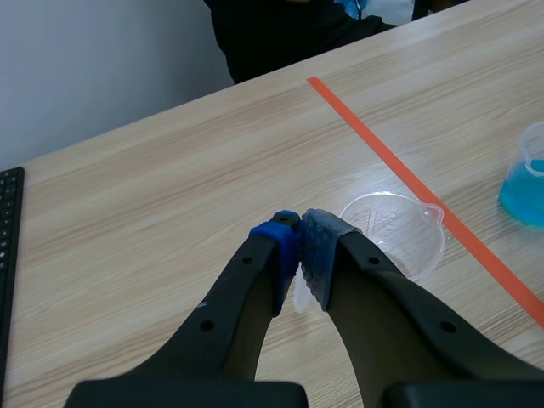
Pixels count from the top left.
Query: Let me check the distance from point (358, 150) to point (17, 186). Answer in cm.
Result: 53.4 centimeters
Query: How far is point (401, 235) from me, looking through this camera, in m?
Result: 0.381 meters
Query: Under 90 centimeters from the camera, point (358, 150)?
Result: yes
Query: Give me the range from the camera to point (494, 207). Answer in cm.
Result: 39.5 centimeters
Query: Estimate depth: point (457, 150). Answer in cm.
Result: 45.7 centimeters
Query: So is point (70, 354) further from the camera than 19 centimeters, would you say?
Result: yes
